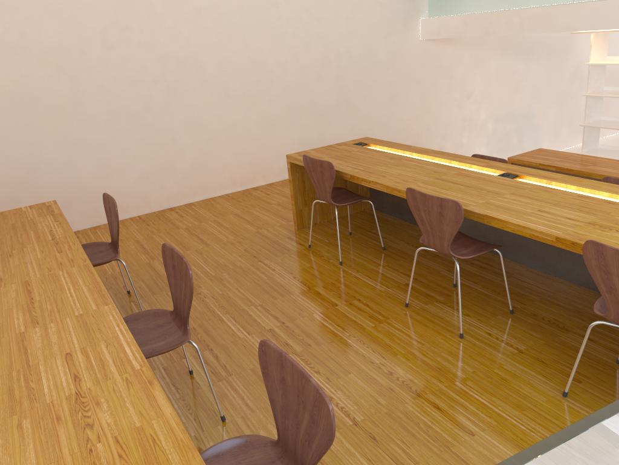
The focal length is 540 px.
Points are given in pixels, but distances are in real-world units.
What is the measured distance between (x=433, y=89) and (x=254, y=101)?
7.80ft

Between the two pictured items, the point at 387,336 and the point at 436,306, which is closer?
the point at 387,336

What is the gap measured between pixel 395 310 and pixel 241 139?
3031 mm

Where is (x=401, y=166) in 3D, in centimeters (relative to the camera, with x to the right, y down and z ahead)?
(58, -42, 342)

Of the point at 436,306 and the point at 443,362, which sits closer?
the point at 443,362

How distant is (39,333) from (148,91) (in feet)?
11.3

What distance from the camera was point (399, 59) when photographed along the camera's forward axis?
241 inches

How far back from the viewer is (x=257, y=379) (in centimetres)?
247

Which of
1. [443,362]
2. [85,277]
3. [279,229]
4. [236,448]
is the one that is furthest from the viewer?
[279,229]

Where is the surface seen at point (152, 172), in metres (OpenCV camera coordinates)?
(-1.47, -0.56, 5.02)

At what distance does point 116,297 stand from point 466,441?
92.4 inches

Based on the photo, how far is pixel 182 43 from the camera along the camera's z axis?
191 inches

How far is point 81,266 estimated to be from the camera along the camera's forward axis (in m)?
2.37

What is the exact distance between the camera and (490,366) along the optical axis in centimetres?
240

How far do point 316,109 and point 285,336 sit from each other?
3.48 metres

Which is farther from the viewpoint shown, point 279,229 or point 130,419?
point 279,229

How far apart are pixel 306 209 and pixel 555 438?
339cm

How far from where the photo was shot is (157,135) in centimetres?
495

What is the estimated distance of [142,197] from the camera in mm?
5034

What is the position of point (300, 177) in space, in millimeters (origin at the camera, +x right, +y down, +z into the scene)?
(-68, -424, 4150)

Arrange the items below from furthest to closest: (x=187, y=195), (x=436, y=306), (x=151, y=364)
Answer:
(x=187, y=195) → (x=436, y=306) → (x=151, y=364)

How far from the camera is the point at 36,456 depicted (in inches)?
50.0

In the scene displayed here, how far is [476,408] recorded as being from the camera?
2.15 metres
